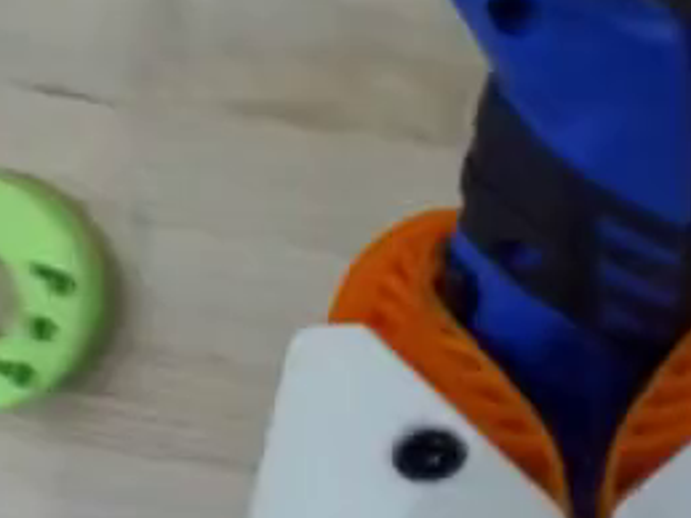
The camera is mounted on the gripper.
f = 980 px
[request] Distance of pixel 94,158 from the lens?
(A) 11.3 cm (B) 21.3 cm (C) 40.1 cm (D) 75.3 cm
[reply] (C) 40.1 cm
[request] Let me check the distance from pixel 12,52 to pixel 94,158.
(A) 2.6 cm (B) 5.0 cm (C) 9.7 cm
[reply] (B) 5.0 cm
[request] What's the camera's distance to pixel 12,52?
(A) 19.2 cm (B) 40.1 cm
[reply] (B) 40.1 cm
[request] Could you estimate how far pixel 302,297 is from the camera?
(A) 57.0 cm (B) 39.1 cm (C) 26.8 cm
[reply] (B) 39.1 cm
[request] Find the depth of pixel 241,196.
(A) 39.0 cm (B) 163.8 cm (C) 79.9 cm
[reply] (A) 39.0 cm
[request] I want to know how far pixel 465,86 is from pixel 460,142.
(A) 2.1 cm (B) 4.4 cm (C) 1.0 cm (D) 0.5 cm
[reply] (A) 2.1 cm
